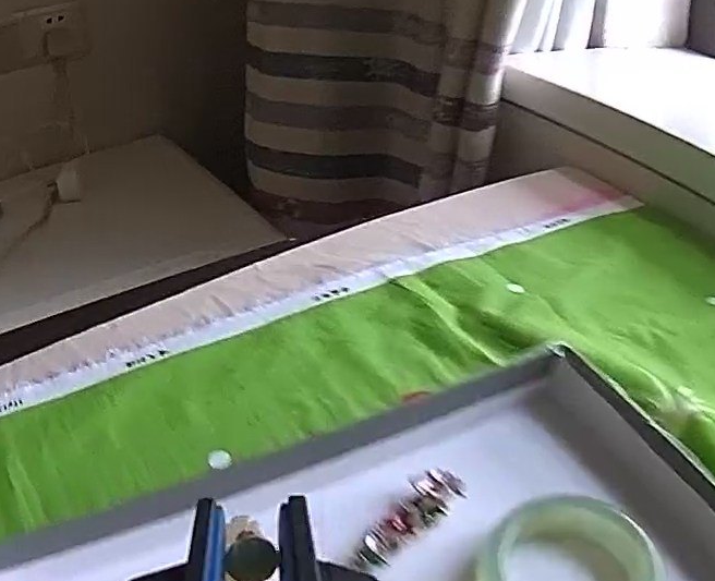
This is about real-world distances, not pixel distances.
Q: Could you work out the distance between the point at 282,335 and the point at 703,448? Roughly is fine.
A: Approximately 24 centimetres.
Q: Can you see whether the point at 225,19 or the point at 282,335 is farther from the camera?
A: I think the point at 225,19.
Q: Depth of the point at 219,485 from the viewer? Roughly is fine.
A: The point at 219,485 sits about 26 centimetres away.
